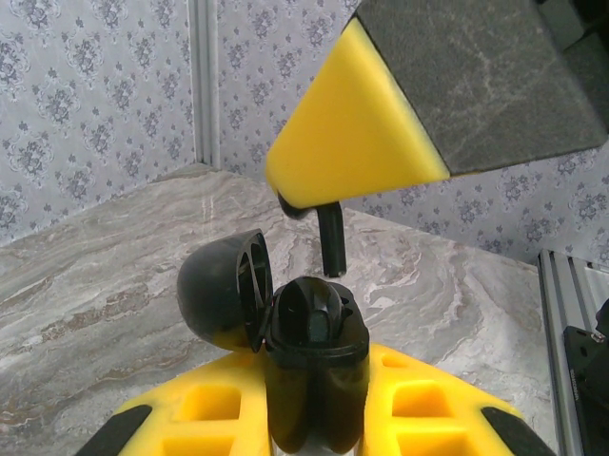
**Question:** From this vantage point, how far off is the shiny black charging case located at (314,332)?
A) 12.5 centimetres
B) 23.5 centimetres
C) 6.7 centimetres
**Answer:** C) 6.7 centimetres

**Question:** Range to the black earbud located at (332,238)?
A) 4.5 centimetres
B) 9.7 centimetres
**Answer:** B) 9.7 centimetres

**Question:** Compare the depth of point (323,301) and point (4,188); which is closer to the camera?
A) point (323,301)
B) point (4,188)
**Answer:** A) point (323,301)

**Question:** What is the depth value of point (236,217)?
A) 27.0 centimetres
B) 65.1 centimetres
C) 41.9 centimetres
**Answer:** B) 65.1 centimetres

